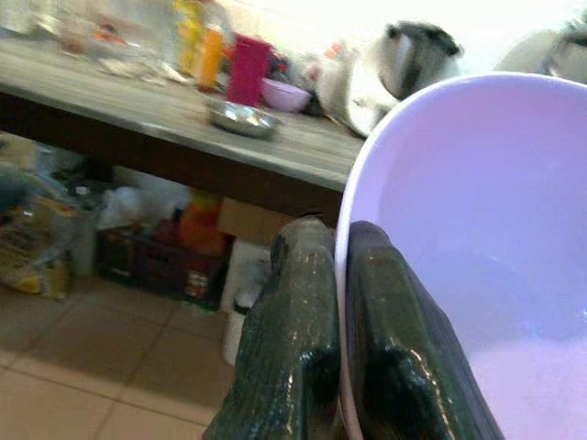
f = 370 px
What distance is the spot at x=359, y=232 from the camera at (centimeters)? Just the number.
8.2
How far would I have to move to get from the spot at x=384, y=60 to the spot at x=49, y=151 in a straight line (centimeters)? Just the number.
100.1
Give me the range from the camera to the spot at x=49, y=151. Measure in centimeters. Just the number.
109.7
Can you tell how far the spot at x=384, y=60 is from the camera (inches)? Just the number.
39.0
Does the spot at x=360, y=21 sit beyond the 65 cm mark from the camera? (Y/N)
Y
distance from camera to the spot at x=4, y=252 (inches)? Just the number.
41.7
